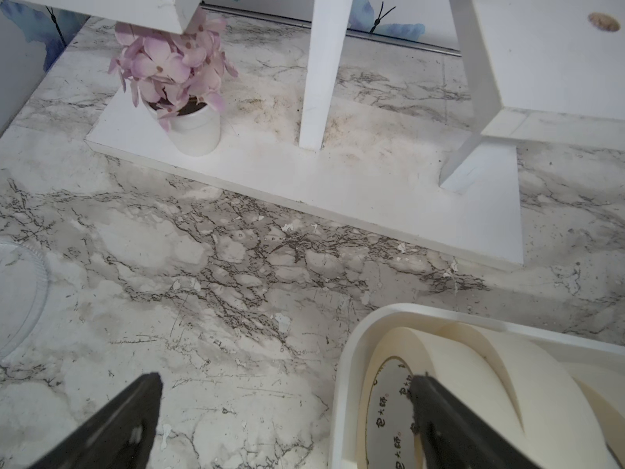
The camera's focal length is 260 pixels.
In this photo, the way the flower pot at x=193, y=134 must go, left or right, to reach the roll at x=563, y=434 is right.
In terms of distance from the viewer, the flower pot at x=193, y=134 is, compared with the roll, farther.
The flower pot at x=193, y=134 is the target; the vertical direction the roll needs to travel in the image is up.
